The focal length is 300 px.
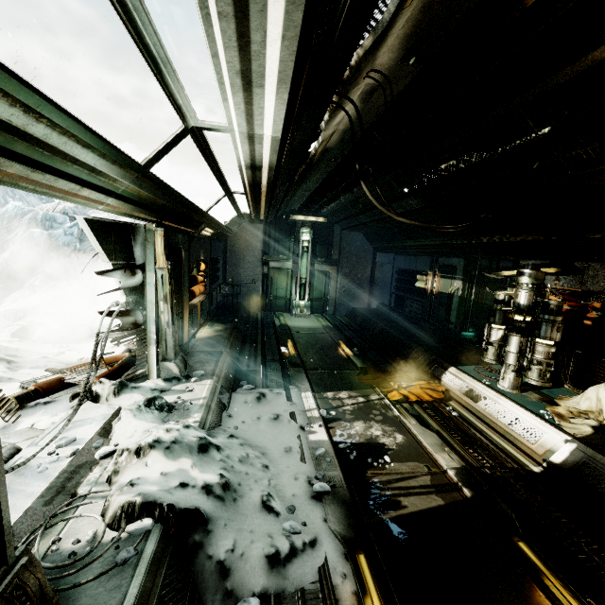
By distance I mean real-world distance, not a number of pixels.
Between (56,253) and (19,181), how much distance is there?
17.6 m

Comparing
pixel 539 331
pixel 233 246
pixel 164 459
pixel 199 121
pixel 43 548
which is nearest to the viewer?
pixel 43 548

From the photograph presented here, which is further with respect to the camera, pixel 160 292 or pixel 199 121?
pixel 160 292

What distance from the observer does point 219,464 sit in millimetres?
3449

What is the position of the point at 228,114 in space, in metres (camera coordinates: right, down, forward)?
(-0.68, -1.73, 2.79)

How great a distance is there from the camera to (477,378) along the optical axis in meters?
6.54

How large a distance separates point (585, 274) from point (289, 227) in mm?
10412

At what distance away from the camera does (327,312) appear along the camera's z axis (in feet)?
48.4

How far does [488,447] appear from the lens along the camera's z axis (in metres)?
4.77

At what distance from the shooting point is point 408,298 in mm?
13109

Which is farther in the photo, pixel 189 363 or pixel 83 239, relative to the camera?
pixel 83 239

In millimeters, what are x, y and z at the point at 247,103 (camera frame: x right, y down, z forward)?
(-465, -1674, 2545)

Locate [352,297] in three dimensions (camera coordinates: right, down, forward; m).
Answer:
(2.43, -0.25, 14.80)

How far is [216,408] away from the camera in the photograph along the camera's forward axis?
16.1 feet

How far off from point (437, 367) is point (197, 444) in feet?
20.2

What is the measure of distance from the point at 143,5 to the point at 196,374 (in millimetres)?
5117

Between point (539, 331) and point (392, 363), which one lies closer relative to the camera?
point (539, 331)

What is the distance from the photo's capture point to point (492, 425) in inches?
213

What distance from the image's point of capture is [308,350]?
29.9ft

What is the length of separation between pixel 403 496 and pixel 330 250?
459 inches

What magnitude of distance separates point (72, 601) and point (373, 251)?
46.6 feet

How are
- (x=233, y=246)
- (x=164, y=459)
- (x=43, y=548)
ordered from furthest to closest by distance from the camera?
(x=233, y=246) > (x=164, y=459) > (x=43, y=548)

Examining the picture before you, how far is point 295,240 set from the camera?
1398 centimetres
